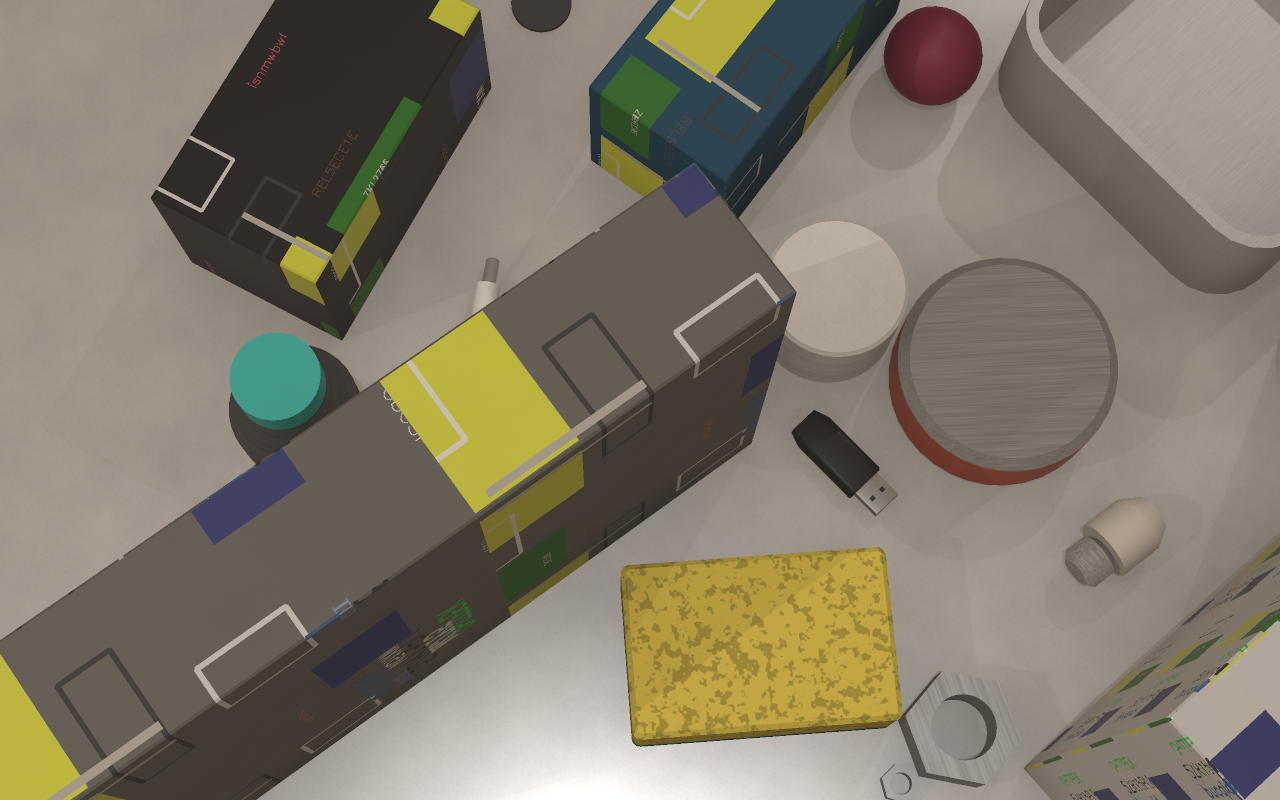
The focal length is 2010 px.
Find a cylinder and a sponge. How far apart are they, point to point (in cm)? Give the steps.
Cylinder: at (839, 299), depth ≈ 77.0 cm
Sponge: at (759, 646), depth ≈ 74.2 cm
Gap across the image ≈ 13.3 cm
Depth gap = 77.0 − 74.2 = 2.8 cm
Straight-line distance = √(gap across the image² + depth gap²) = √(13.3² + 2.8²) = 13.6 cm
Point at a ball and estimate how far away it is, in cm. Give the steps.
Position in the image: (933, 55)
Edge pixels: (884, 56), (982, 56)
Size in the image = 982 − 884 = 98 px
Actual size ≈ 3.9 cm
Distance from the camera = focal length × actual size ÷ size in the image = 2010 × 3.9 ÷ 98 = 80.0 cm
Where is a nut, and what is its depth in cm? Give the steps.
Position in the image: (993, 717)
Edge pixels: (939, 673), (981, 785)
Size in the image = √((981 − 939)² + (785 − 673)²) = 120 px
Actual size ≈ 4.3 cm
Distance from the camera = focal length × actual size ÷ size in the image = 2010 × 4.3 ÷ 120 = 72.0 cm
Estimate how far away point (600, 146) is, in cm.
80.2
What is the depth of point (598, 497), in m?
0.681
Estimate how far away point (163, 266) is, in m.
0.812
